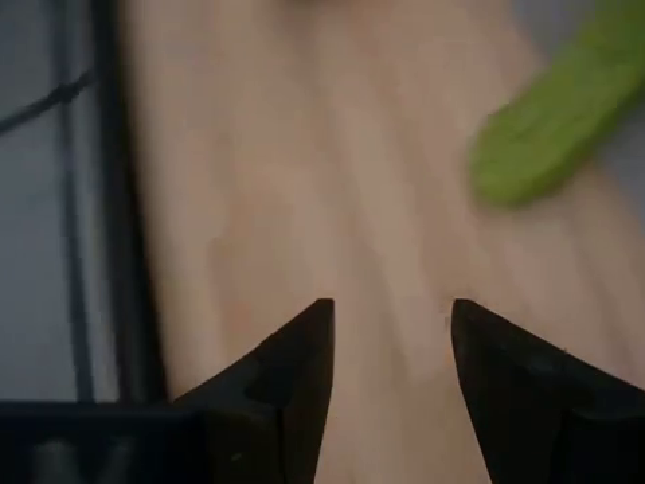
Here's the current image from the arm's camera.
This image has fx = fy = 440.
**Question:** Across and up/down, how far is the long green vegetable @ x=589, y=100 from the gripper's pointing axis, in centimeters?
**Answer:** 7.7 cm right and 5.2 cm up.

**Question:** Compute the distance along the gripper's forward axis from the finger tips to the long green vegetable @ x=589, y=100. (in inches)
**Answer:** 3.1 in.

